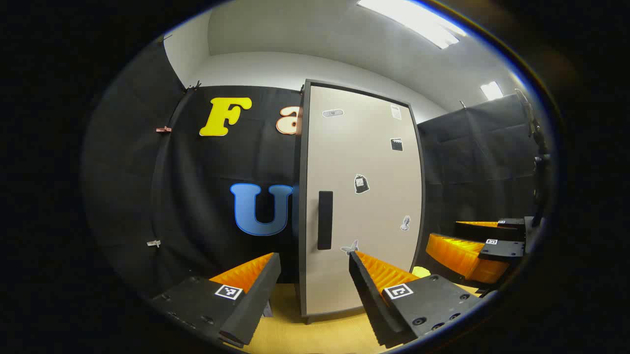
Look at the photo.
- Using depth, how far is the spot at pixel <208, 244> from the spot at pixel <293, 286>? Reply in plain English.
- Estimated: 52.3 cm.
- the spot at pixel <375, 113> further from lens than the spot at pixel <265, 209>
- nope
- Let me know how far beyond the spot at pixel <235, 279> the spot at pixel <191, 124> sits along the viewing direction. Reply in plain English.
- Estimated 60.4 cm.
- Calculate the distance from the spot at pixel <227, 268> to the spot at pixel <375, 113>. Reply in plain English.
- Just about 103.8 cm.
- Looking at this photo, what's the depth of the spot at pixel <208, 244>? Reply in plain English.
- Approximately 62.1 cm.
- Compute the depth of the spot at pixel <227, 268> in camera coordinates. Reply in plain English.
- 62.1 cm or so.
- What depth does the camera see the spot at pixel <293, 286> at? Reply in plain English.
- 66.1 cm, roughly.
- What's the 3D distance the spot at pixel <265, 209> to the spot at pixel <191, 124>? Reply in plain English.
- My estimate is 73.4 cm.
